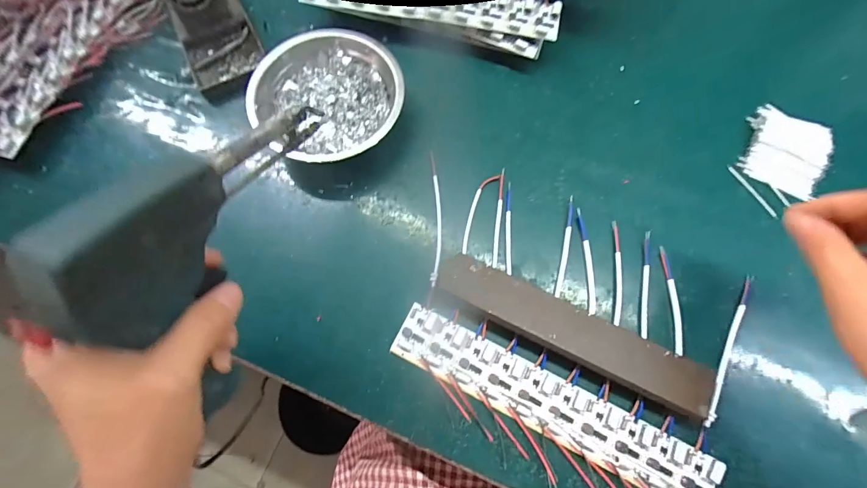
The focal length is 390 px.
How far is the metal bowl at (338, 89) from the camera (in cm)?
34.0
